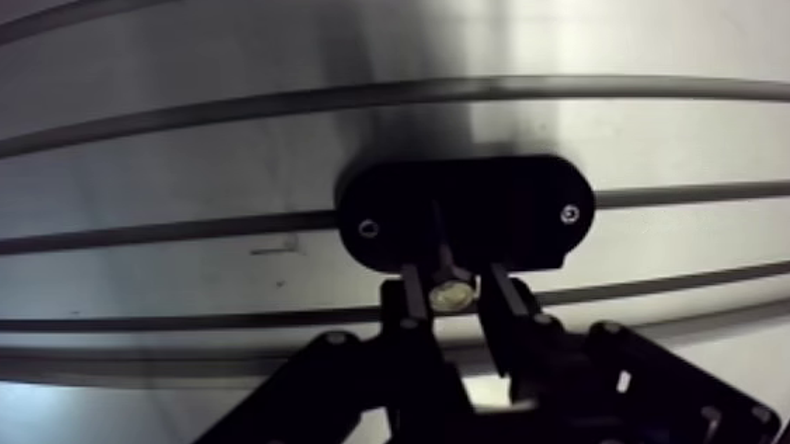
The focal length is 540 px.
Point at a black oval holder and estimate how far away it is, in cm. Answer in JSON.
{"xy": [525, 205], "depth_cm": 20.3}
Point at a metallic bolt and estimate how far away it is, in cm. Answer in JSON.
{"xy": [446, 294], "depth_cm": 17.7}
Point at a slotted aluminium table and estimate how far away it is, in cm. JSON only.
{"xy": [187, 146], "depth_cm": 20.3}
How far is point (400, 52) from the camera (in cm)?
18.5
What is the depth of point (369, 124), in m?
0.199
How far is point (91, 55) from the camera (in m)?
0.184
